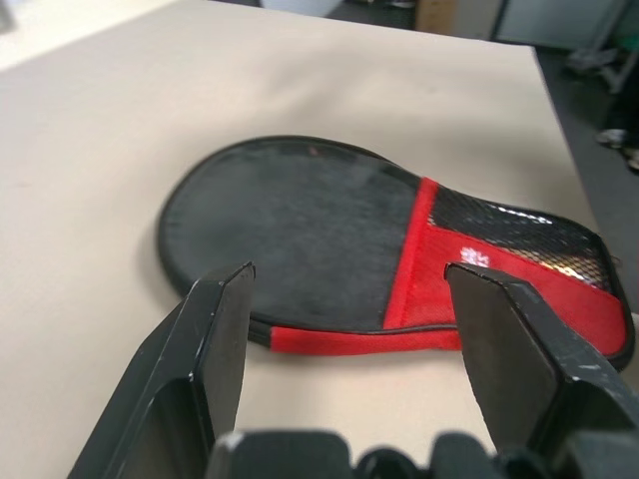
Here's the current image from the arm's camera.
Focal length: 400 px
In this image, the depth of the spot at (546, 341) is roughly 2.5 in.
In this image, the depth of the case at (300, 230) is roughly 9.6 in.
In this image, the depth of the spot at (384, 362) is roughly 7.5 in.
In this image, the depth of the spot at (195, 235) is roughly 9.2 in.
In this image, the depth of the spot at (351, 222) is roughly 9.9 in.
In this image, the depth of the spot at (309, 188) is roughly 10.9 in.
